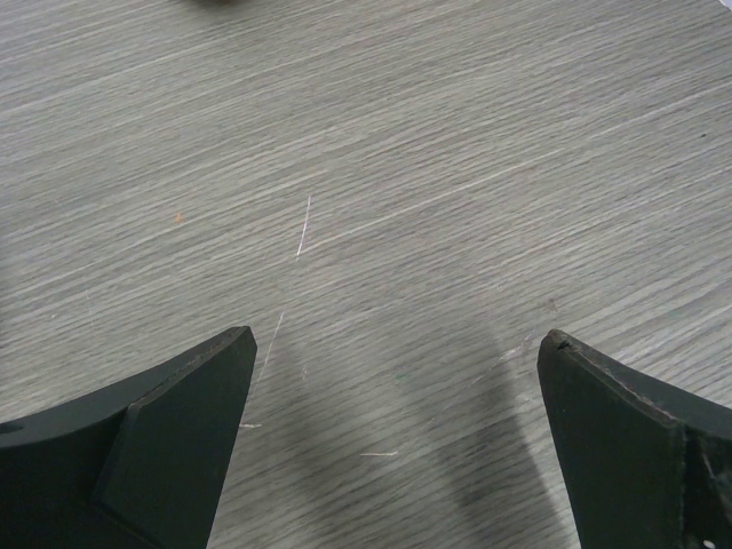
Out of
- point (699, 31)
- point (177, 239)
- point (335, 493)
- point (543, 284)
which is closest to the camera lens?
point (335, 493)

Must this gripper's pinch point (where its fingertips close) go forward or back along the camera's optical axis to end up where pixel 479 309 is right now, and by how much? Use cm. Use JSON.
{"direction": "forward", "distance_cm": 3.8}

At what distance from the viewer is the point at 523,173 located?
8.21 inches

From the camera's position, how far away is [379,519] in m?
0.162

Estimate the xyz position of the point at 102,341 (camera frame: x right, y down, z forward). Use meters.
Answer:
(-0.100, 0.026, 0.195)

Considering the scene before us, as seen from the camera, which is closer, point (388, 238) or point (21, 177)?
point (388, 238)

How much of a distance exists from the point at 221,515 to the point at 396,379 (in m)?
0.074

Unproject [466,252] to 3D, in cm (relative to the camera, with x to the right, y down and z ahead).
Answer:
(4.1, -0.9, 19.7)

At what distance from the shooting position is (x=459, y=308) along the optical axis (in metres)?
0.188

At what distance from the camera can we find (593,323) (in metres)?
0.181

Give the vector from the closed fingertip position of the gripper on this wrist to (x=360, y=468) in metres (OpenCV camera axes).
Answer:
(-0.009, 0.047, 0.020)

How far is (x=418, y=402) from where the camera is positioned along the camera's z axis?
0.176 m

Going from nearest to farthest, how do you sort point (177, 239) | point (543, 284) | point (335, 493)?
point (335, 493), point (543, 284), point (177, 239)

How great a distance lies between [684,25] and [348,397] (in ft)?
0.791

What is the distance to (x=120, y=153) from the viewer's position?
229 millimetres

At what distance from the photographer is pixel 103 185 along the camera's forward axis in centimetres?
22.3

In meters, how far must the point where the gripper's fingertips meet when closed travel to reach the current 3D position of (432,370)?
0.038

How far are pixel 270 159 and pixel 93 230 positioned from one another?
7.9cm

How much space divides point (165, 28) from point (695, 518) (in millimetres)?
291

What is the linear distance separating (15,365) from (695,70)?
1.044ft

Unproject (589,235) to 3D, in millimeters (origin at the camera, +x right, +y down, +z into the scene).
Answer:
(91, -16, 195)

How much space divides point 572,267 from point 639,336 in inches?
1.42

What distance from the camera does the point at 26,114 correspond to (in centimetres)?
24.2

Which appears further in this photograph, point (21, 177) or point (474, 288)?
point (21, 177)

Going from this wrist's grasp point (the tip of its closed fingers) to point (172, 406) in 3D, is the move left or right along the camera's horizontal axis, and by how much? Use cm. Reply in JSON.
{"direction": "left", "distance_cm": 4.7}

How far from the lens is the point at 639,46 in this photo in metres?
0.231

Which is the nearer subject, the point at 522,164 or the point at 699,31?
the point at 522,164
